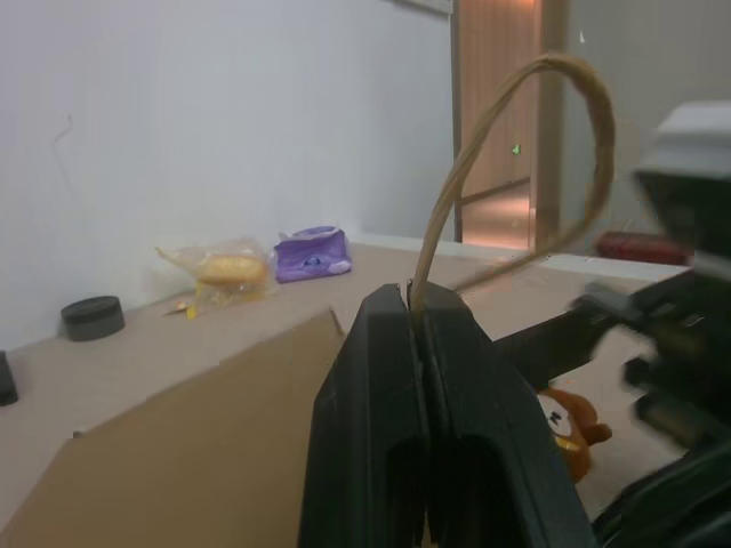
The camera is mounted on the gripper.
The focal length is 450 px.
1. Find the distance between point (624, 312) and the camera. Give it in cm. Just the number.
16.2
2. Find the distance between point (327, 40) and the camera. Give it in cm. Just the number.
87.1
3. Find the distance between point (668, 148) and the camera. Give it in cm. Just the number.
13.1
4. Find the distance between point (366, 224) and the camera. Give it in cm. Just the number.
102.6
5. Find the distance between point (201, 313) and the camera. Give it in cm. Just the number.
61.1
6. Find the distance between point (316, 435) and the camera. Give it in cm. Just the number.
6.1
